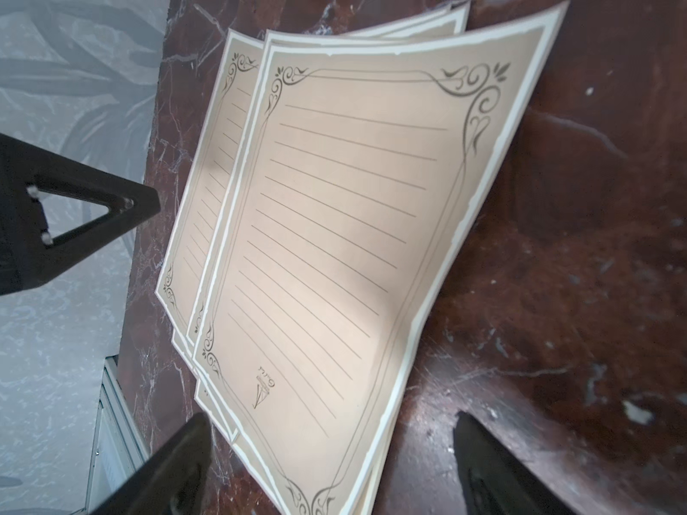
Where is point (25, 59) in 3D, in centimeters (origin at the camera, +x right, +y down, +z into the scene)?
(-35.4, -20.6, 30.6)

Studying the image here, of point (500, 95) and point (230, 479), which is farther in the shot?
point (230, 479)

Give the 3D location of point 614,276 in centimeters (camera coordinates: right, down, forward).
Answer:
(8.9, 0.6, 9.9)

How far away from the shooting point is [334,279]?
0.166 m

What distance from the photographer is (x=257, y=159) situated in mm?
218

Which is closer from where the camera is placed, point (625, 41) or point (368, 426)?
point (625, 41)

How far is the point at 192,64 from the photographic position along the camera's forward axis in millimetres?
300

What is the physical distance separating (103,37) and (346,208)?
420 millimetres

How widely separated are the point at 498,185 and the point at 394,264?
0.053 meters

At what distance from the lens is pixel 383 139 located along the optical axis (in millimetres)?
150

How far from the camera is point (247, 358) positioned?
21.5 centimetres

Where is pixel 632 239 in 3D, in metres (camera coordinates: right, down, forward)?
(0.092, -0.005, 0.097)

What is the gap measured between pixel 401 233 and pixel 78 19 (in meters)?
0.462

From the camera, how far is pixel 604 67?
0.103 meters

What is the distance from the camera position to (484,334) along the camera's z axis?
121mm

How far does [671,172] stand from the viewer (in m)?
0.093

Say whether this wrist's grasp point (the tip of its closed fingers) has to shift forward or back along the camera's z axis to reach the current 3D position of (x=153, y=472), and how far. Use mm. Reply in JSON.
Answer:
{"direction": "back", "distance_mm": 28}

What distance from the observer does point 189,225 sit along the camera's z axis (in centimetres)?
28.2

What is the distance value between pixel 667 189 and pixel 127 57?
1.718 ft

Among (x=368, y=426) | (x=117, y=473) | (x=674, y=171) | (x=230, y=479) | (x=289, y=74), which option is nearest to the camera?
(x=674, y=171)

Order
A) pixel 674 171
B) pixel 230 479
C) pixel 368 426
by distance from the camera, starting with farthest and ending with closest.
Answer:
pixel 230 479, pixel 368 426, pixel 674 171

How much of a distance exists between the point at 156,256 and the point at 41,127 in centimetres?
19.9

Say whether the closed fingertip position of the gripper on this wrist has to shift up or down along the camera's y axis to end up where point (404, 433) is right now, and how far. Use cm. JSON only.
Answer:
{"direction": "down", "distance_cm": 2.8}

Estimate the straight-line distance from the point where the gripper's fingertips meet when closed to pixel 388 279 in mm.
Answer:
69

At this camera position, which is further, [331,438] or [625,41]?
[331,438]

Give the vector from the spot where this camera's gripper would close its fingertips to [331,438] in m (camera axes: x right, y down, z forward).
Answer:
(-0.003, 0.043, 0.067)

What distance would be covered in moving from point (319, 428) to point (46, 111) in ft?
1.493
